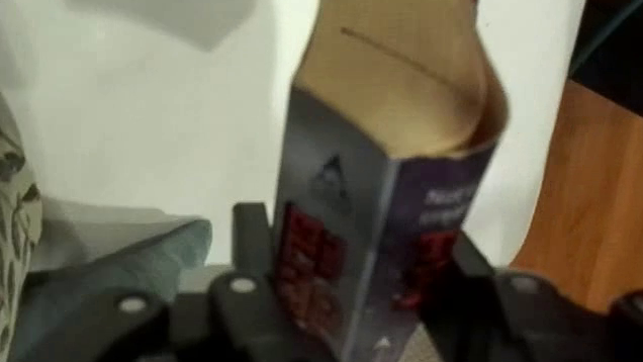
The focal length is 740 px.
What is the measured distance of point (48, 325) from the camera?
1.159 ft

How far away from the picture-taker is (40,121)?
0.336 m

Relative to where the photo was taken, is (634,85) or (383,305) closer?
(383,305)

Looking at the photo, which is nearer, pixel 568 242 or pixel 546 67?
pixel 546 67

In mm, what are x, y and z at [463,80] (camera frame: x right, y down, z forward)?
(22, -16, 122)

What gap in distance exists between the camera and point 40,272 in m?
0.386

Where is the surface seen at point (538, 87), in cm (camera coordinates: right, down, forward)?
(13.6, -6.0, 50.6)

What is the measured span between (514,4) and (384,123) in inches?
13.90

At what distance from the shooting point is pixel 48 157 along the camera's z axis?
0.348 metres

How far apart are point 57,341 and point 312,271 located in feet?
0.178

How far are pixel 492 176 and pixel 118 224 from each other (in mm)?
269

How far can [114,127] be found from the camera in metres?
0.359

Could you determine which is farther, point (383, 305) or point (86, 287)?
point (86, 287)

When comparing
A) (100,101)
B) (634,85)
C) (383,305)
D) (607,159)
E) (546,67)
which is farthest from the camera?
(607,159)

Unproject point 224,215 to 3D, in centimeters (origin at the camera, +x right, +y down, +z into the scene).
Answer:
(-5.7, 2.0, 43.1)

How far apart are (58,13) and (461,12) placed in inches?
9.29

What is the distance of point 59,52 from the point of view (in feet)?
1.056

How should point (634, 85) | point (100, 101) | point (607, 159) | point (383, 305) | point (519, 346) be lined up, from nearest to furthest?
1. point (519, 346)
2. point (383, 305)
3. point (100, 101)
4. point (634, 85)
5. point (607, 159)

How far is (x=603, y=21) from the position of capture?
0.594 meters

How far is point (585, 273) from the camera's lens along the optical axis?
5.756 feet

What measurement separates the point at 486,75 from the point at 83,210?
0.976 ft

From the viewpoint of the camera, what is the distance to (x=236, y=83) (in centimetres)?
38.1

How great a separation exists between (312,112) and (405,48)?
1.9 cm
